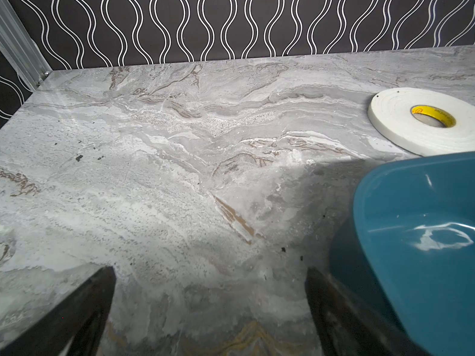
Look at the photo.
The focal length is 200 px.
Query: If grasping right here misses the tape roll @ (434,120), was the gripper too far to the left or right in the camera view?
Result: Left
Query: To move the tape roll @ (434,120) farther from the middle of the picture, which way would it have to go, left or right?
Result: Right
